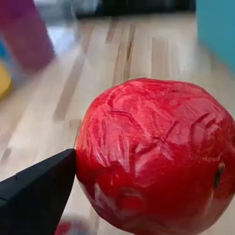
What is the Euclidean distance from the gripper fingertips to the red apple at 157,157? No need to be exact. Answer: 34 millimetres
